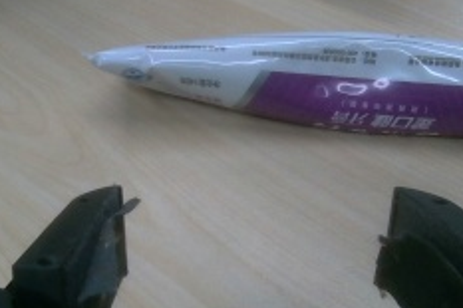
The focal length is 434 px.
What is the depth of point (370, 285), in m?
0.141
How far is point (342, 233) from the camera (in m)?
0.153
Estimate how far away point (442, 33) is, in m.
0.206
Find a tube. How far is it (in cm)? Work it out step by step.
Position in the image: (392, 86)
Opposite edges: (360, 132), (365, 35)
Span in the image = √((365 - 360)² + (132 - 35)²) = 97 px
Real span ≈ 3.7 cm
Depth = focal length · real span / span in the image = 434 · 3.7 / 97 = 16.6 cm
